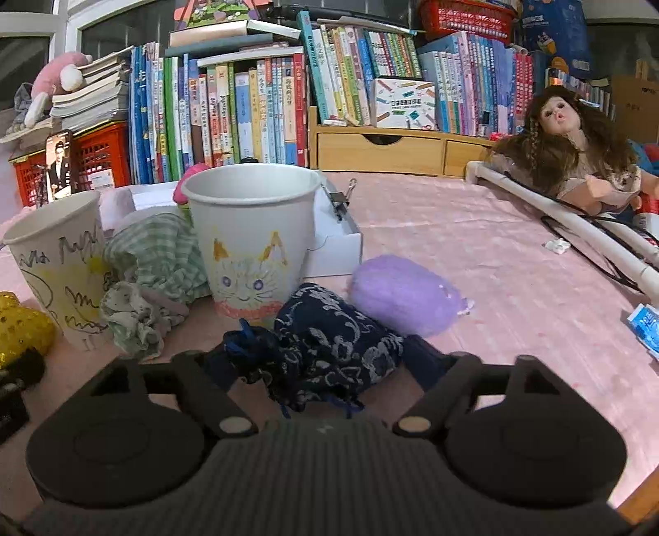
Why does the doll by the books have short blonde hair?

The doll's hair is actually long and brown.

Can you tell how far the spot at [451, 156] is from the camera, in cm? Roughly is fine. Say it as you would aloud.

fifty-three centimetres

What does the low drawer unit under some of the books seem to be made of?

Light-coloured wood

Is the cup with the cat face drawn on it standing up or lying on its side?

It is standing upright.

